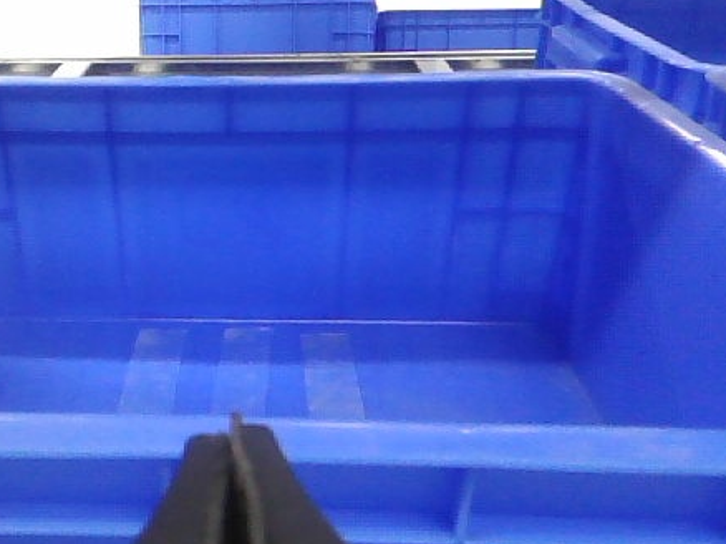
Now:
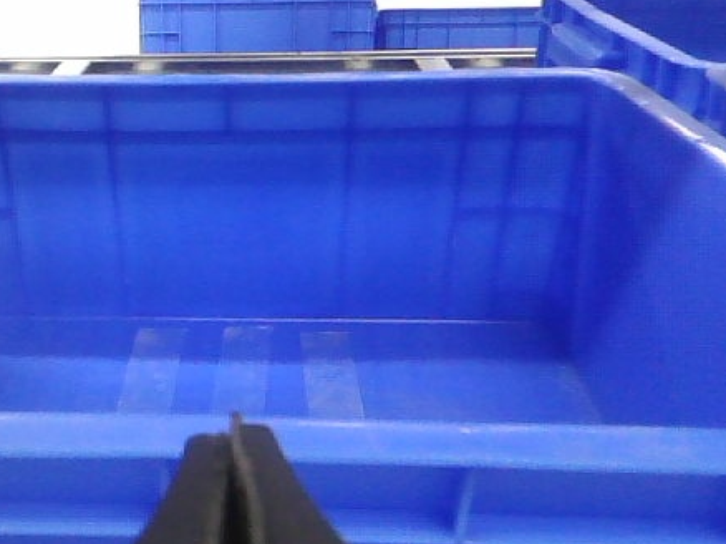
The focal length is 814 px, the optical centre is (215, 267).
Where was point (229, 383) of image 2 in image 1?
[230, 385]
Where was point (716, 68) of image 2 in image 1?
[716, 70]
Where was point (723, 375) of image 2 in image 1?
[722, 377]
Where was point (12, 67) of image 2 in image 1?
[13, 68]
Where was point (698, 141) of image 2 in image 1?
[697, 143]
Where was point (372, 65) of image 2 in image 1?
[372, 67]
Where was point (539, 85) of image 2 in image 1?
[539, 87]
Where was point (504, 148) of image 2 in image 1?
[504, 150]
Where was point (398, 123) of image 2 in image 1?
[398, 125]
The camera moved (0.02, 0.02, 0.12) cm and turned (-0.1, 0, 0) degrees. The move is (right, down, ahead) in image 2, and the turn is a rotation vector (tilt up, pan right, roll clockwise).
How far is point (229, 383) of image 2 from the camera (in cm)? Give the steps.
In image 1: (230, 385)
Lens distortion: small
Without the rotation = (230, 385) rotated by (0.1, 0, 0) degrees = (230, 384)
Parallax in x = 230 - 229 = 1 px, too small to triangulate
Depth by eye ≈ 47.3 cm
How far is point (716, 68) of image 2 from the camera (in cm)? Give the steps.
In image 1: (716, 70)
Lens distortion: small
Without the rotation = (716, 70) rotated by (0.1, 0, 0) degrees = (716, 68)
Parallax in x = 716 - 716 = 0 px, too small to triangulate
Depth by eye ≈ 45.0 cm
